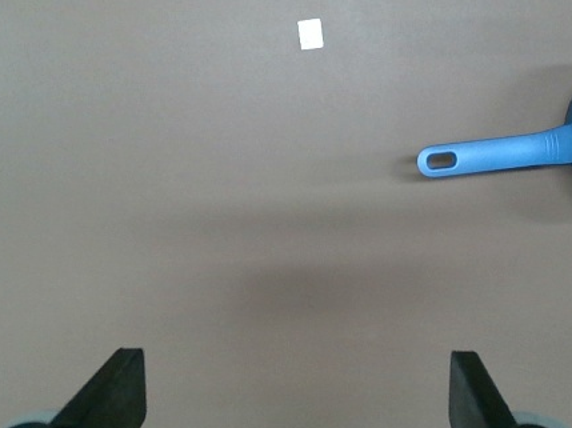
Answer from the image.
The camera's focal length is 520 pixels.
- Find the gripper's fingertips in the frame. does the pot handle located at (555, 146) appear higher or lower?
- higher
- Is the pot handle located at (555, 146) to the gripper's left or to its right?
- right
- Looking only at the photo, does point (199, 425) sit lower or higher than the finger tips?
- lower
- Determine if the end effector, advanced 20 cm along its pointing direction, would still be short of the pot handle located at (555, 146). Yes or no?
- yes
